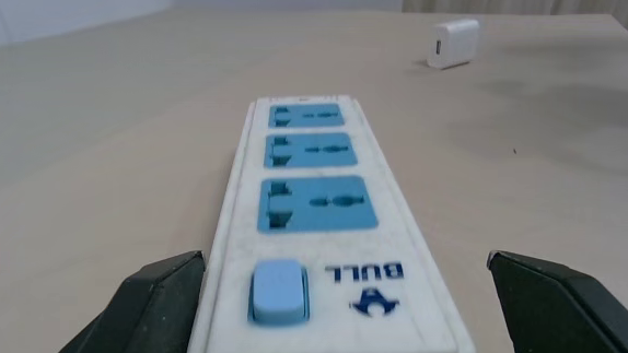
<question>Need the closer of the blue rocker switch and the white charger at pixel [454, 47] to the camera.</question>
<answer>The blue rocker switch, by the look of it.</answer>
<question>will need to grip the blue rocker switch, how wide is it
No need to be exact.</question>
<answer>12 mm or so.</answer>
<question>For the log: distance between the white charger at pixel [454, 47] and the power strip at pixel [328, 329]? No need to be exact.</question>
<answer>Around 369 mm, point to point.</answer>
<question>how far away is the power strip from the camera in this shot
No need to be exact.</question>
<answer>Roughly 88 mm from the viewpoint.</answer>
